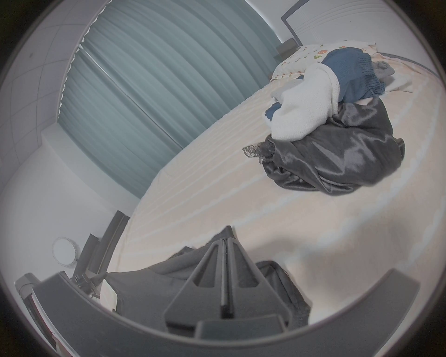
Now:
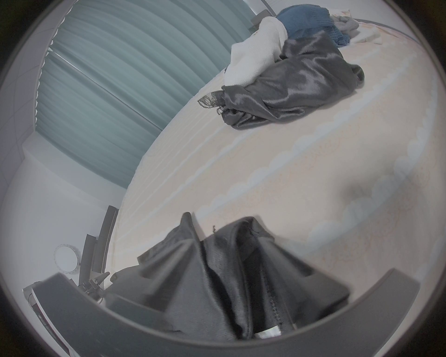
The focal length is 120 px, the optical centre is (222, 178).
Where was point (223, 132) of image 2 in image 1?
[264, 183]
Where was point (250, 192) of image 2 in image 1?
[296, 264]
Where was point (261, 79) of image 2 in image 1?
[314, 141]
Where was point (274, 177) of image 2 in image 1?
[320, 254]
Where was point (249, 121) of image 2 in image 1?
[296, 183]
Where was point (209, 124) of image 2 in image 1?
[244, 166]
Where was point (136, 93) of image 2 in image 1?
[162, 109]
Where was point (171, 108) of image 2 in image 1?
[194, 128]
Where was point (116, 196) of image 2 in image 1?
[127, 203]
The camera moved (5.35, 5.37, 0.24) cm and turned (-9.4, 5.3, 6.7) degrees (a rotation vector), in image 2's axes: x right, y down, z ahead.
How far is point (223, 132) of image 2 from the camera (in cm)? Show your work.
Same point in image 1: (264, 183)
Lens distortion: small
Without the rotation = (264, 183) rotated by (9.4, -5.3, -6.7) degrees = (251, 159)
Disparity in x = 251 - 223 = 28 px
Pixels from centre = 251 - 222 = 29 px
Depth = (focal length * move right - pixels from centre * move ahead) / disparity = (120 * 5.35 - 29 * 0.24) / 28 = (642 - 6.96) / 28 = 635.04 / 28 = 22.7 cm
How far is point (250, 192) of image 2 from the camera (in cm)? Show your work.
Same point in image 1: (296, 264)
Lens distortion: too large to triangulate
Depth by eye ≈ 12.4 cm
